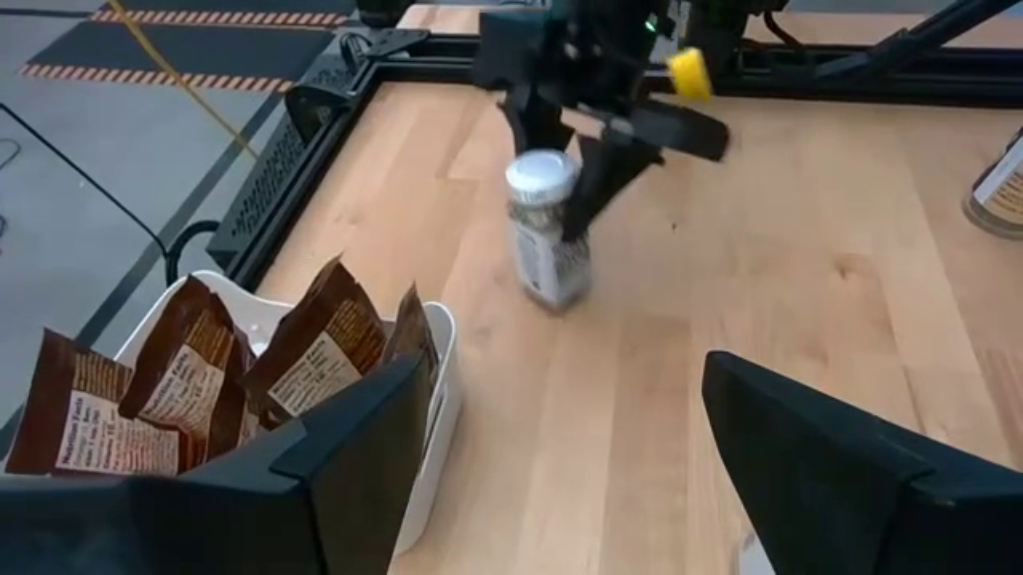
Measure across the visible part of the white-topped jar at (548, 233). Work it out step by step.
Real span ≈ 11.5 cm
Opposite edges: (539, 151), (558, 310)
Span in the image = √((558 - 539)² + (310 - 151)²) = 160 px
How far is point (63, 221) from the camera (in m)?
1.74
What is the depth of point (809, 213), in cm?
43.1
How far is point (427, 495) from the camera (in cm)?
29.8
